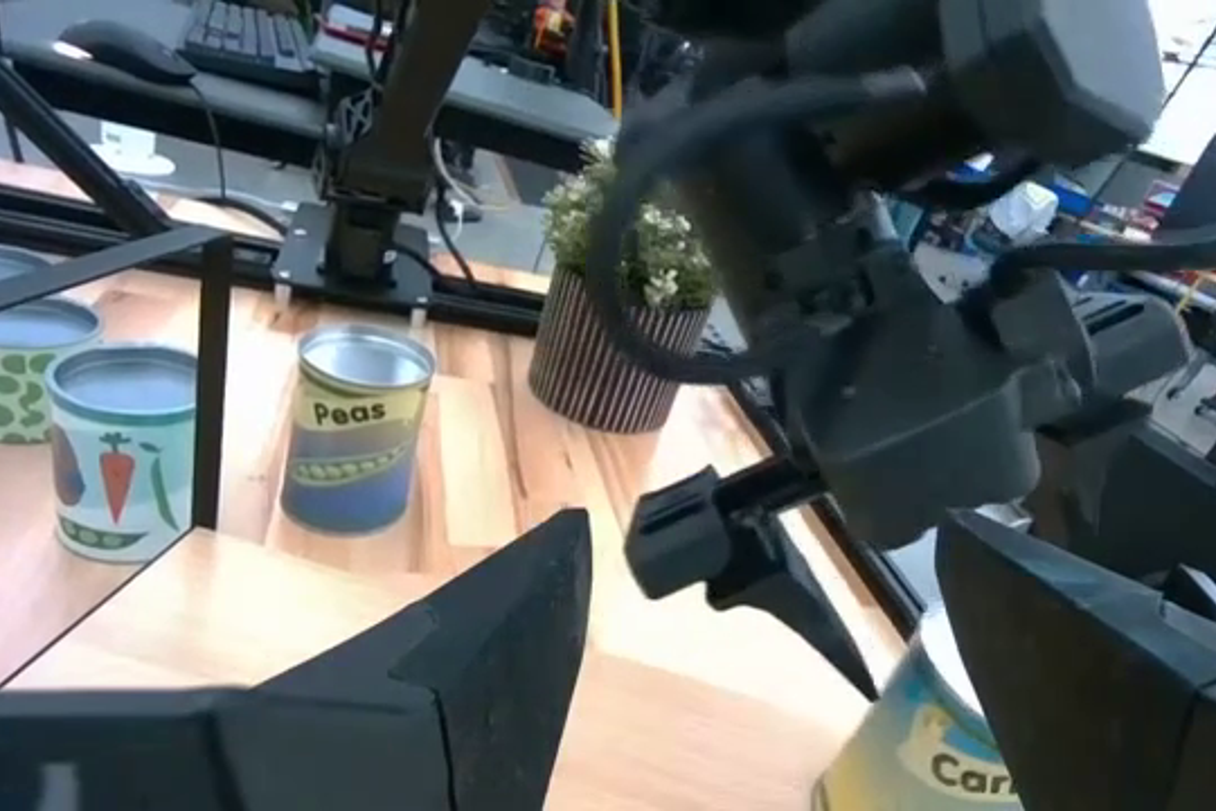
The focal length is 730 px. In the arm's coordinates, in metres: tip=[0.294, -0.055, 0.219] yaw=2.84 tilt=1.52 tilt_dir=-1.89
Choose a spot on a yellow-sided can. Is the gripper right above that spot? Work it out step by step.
Yellow-sided can: pixel (926, 733)
Where the gripper would land: below the image
Error right in the image ≈ 0.112 m
Error up in the image ≈ 0.098 m
Image right, in the arm's axes = (cos(yaw), sin(yaw)) = (cos(2.84), sin(2.84)) = (-0.955, 0.297)
Image up, in the arm's axes = (-sin(yaw), cos(yaw)) = (-0.297, -0.955)
Move = error right × image right + error up × image up = 0.112 × (-0.955, 0.297) + 0.098 × (-0.297, -0.955) = (-0.136, -0.060) m
Goal = tip + move = (0.294, -0.055) + (-0.136, -0.060) = (0.158, -0.115) m
Distance to move = √((-0.136)² + (-0.060)²) = 0.149 m
Lined up (within 0.02 m)? 0.149 ≥ 0.02, so no
